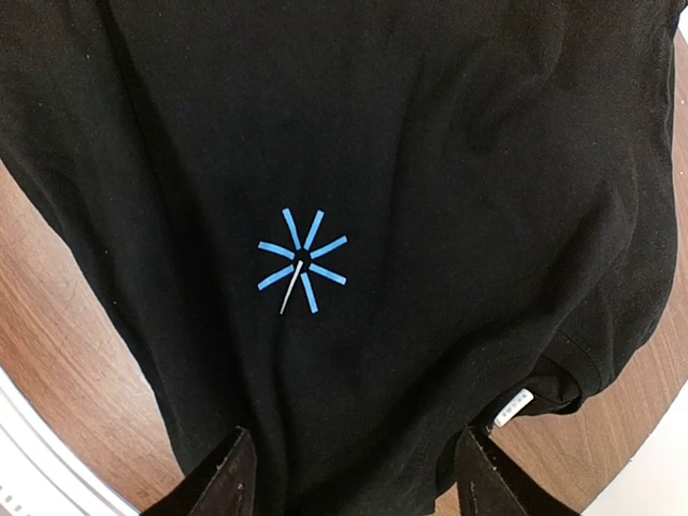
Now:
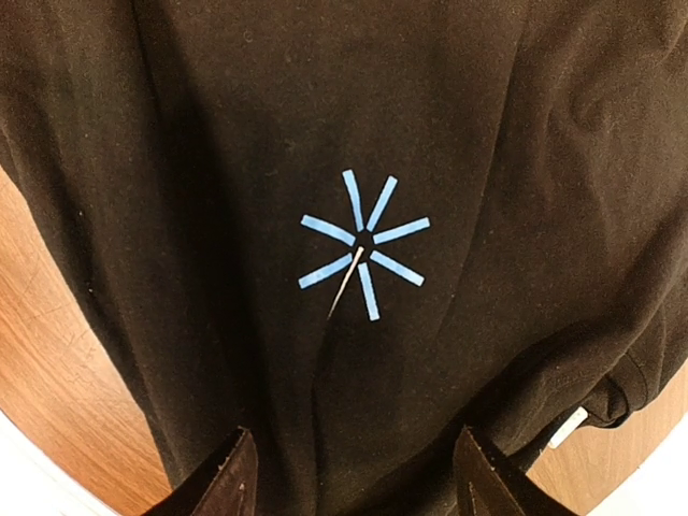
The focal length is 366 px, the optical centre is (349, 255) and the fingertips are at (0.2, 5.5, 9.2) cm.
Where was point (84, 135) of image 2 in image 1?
[109, 199]
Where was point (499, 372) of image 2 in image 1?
[435, 358]
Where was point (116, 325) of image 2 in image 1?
[134, 326]
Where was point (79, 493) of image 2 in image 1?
[98, 487]
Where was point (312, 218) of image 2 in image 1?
[265, 243]
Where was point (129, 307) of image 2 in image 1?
[144, 310]
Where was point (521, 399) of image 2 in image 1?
[455, 378]
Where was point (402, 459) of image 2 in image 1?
[359, 434]
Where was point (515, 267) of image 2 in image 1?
[432, 269]
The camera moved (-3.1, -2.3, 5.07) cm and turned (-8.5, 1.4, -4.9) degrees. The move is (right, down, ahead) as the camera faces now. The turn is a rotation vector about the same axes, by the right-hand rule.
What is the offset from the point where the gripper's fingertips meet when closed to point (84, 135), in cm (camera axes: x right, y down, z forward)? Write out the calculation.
Match in image 1: (109, 199)
Lens distortion: too large to triangulate
Depth ~ 9.7 cm
Right of the camera ~ -9.0 cm
Down from the camera ~ -4.1 cm
From the fingertips = (right, down, depth) - fingertips = (-9.0, -4.1, 9.7) - (0.2, 5.5, 9.2) = (-9.2, -9.6, 0.5) cm
Between the fingers? no
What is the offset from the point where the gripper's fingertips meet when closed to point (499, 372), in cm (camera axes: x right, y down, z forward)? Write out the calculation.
Match in image 1: (435, 358)
Lens distortion: too large to triangulate
Depth ~ 15.6 cm
Right of the camera ~ 7.0 cm
Down from the camera ~ 5.5 cm
From the fingertips = (right, down, depth) - fingertips = (7.0, 5.5, 15.6) - (0.2, 5.5, 9.2) = (6.8, 0.0, 6.4) cm
Between the fingers? no
